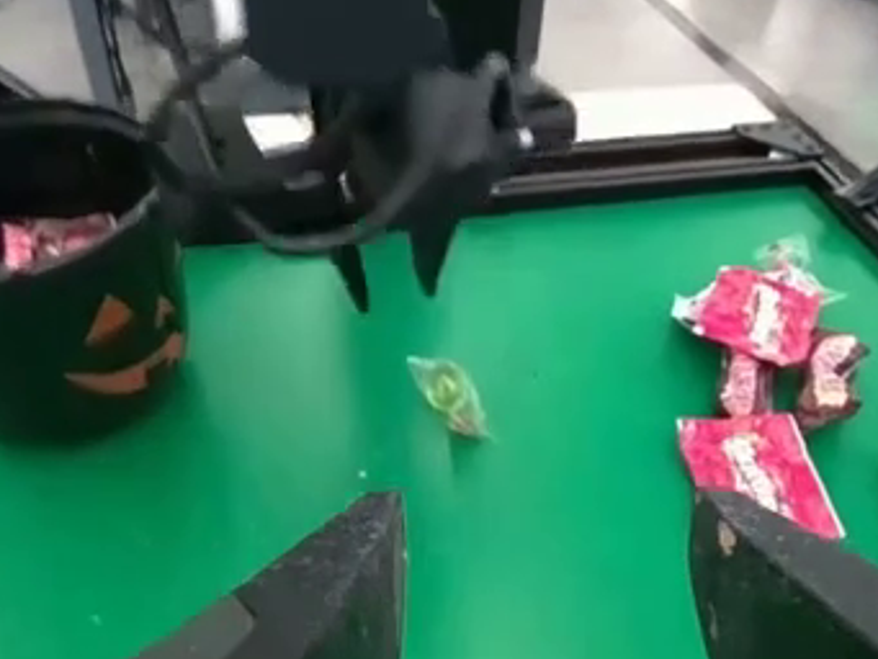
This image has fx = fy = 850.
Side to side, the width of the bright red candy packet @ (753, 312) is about 74 millimeters.
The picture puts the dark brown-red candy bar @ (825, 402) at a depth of 491 millimeters.
